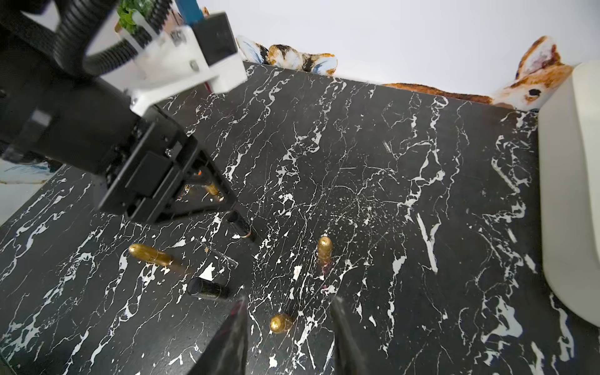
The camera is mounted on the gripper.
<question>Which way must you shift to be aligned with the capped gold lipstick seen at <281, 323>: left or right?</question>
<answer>left</answer>
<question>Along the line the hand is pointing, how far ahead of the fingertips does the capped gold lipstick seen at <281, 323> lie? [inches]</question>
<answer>~3.0 inches</answer>
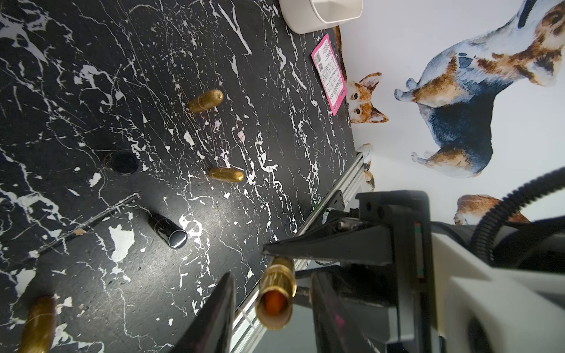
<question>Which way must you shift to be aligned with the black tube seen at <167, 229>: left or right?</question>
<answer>left</answer>
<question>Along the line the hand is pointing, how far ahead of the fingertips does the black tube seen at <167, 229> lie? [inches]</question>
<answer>~3.9 inches</answer>
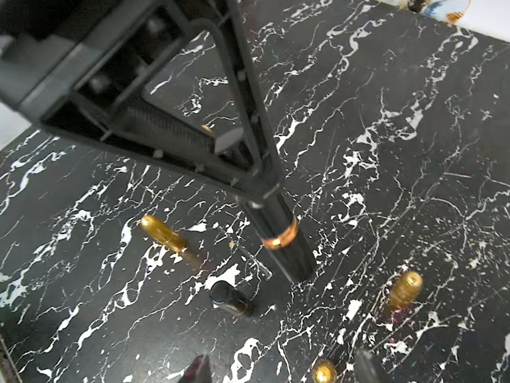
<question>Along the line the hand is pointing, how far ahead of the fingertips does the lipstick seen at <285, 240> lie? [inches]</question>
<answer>~2.1 inches</answer>
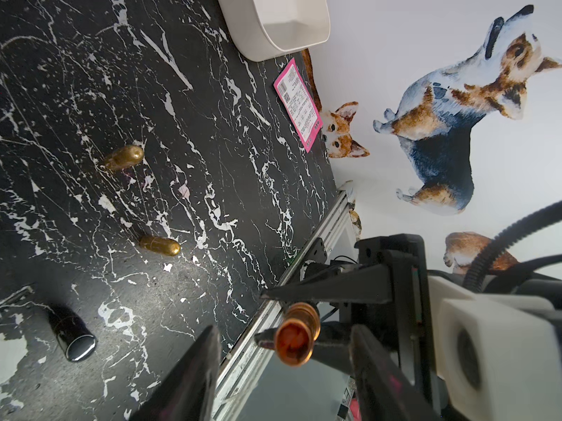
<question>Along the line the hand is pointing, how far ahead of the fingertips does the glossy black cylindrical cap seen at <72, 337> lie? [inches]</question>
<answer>~2.4 inches</answer>
